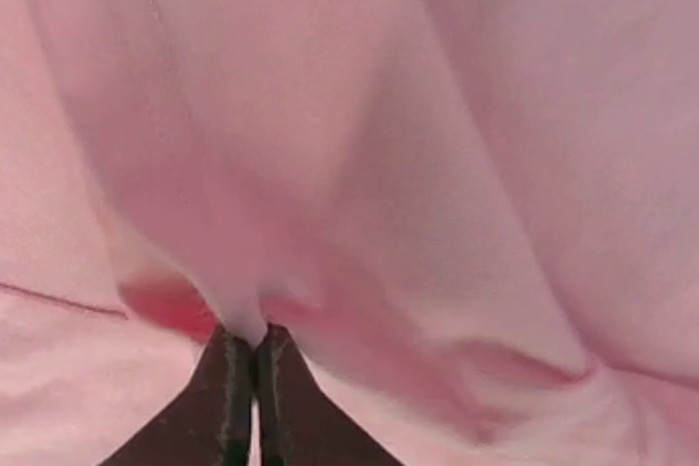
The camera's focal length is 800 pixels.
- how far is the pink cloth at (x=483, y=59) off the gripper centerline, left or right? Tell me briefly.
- Roughly 4.1 centimeters to the right for the pink cloth.
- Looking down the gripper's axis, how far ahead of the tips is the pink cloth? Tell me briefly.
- 3.4 centimeters in the pointing direction.
